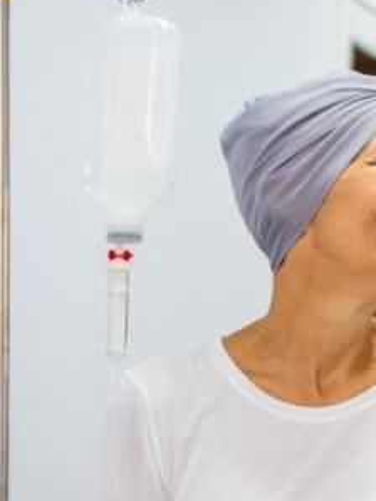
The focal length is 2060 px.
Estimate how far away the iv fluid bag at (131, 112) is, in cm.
174.6
